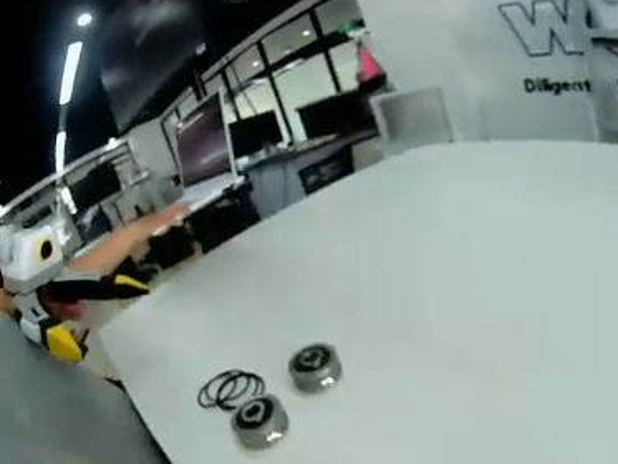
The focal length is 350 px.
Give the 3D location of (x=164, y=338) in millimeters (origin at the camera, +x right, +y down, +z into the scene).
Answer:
(-200, 136, 435)

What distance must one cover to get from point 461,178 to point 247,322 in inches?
21.26

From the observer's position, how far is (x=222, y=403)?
27.1 centimetres

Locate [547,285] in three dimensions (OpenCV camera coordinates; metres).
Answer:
(0.225, 0.041, 0.275)

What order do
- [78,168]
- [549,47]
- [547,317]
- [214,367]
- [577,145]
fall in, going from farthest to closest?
1. [78,168]
2. [549,47]
3. [577,145]
4. [214,367]
5. [547,317]

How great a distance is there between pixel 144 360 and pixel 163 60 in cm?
65.9

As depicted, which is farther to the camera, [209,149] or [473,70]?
[473,70]

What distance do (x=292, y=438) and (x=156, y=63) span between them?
2.770ft

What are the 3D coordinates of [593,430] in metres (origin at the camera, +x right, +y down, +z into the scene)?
(0.168, 0.108, 0.130)

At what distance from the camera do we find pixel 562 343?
20.4 centimetres

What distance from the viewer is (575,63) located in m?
1.684

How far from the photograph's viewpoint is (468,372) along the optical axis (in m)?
0.218

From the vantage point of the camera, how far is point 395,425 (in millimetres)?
198

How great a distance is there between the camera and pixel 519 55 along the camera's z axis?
1.895m

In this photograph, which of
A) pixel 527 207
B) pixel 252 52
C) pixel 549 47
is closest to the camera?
pixel 527 207

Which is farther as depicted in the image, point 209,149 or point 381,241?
point 209,149

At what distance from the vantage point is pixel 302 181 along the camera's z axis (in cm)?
235.0

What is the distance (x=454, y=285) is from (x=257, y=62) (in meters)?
4.435

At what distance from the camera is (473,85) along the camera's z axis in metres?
2.152

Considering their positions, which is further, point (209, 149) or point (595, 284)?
point (209, 149)

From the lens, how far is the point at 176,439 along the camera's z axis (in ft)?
0.807

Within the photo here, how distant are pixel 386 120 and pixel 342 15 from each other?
2041 millimetres

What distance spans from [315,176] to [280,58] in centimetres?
230.4
